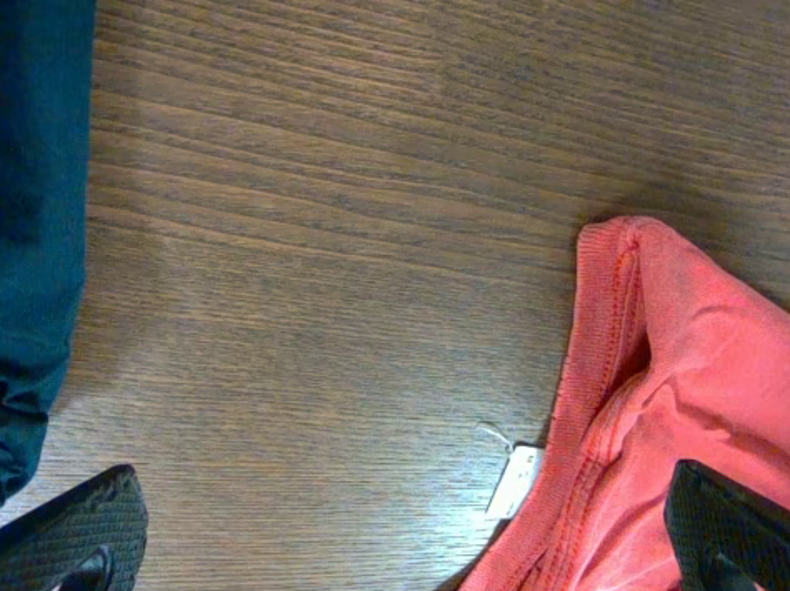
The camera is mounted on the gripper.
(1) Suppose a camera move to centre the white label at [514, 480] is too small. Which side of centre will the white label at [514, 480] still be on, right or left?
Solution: Right.
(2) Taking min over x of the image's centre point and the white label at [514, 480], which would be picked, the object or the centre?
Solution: The centre.
